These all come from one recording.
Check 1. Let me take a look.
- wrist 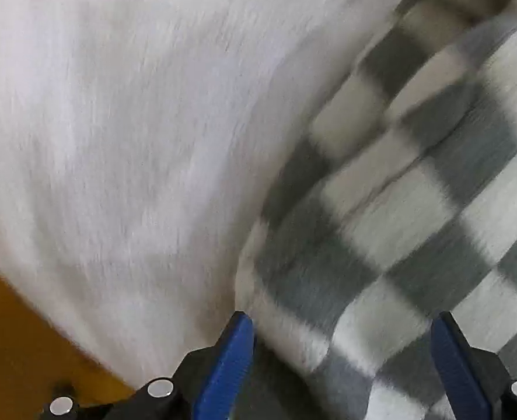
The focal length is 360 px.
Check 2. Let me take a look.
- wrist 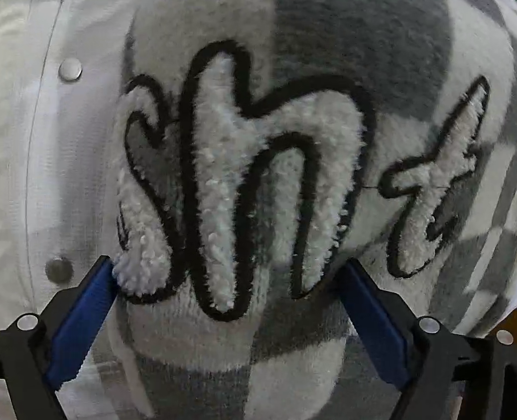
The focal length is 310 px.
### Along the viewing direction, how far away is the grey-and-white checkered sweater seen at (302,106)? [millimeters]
74 millimeters

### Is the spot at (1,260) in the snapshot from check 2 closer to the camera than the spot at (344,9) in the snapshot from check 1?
yes

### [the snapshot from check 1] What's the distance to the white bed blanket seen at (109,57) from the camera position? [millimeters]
188 millimeters

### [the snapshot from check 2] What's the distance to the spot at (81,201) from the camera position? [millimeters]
127 millimeters

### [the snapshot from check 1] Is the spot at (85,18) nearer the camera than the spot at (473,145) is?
no

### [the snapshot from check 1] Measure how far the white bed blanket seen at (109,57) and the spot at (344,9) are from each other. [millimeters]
154 millimeters

